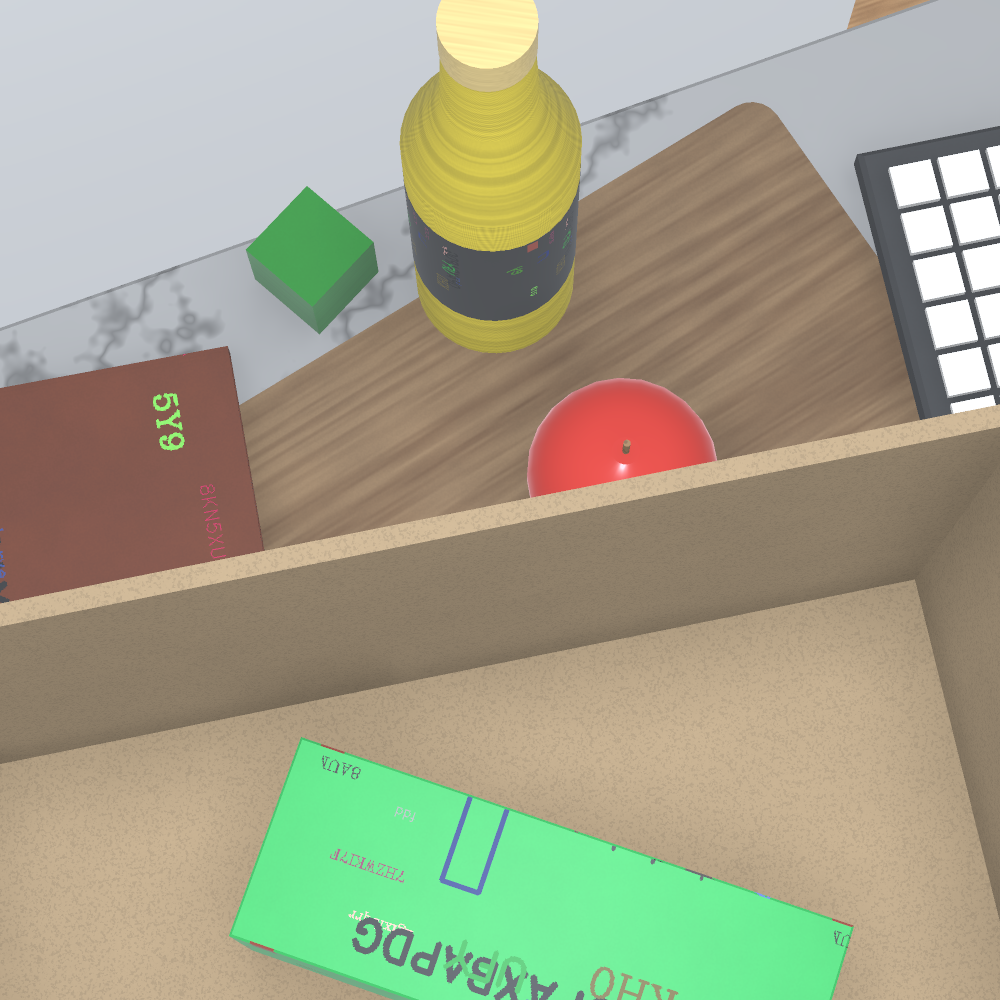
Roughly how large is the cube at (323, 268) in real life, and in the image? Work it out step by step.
Real size ≈ 4.3 cm
Opposite edges: (272, 222), (354, 296)
Apparent size = √((354 − 272)² + (296 − 222)²) = 110 px
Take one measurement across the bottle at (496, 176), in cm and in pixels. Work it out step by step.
Real size ≈ 5.8 cm
Opposite edges: (403, 176), (579, 176)
Apparent size = 579 − 403 = 176 px
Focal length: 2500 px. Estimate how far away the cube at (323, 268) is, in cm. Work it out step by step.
Depth = focal length × real size / apparent size = 2500 × 4.3 / 110 = 97.7 cm
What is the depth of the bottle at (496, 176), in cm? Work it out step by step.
Depth = focal length × real size / apparent size = 2500 × 5.8 / 176 = 82.4 cm
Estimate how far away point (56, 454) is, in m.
0.931
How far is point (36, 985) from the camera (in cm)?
89.1
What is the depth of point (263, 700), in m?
0.893
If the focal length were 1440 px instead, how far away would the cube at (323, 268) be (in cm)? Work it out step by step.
Depth = focal length × real size / apparent size = 1440 × 4.3 / 110 = 56.3 cm
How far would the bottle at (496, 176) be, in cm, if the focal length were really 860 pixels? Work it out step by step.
Depth = focal length × real size / apparent size = 860 × 5.8 / 176 = 28.3 cm
